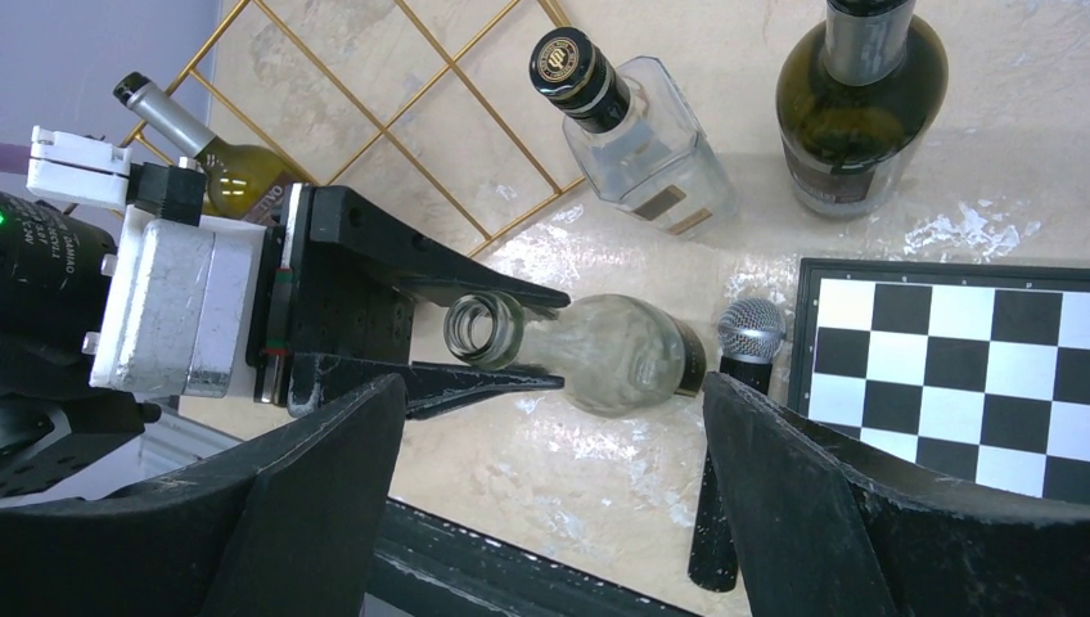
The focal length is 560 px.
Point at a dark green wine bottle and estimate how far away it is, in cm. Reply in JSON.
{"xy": [860, 90], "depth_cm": 24.0}
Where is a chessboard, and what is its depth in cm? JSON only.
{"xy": [940, 356], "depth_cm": 38.5}
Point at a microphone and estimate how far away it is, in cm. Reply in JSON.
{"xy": [751, 321], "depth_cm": 41.5}
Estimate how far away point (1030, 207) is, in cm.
38.1
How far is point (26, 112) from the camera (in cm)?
64.0
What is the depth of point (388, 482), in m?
0.134
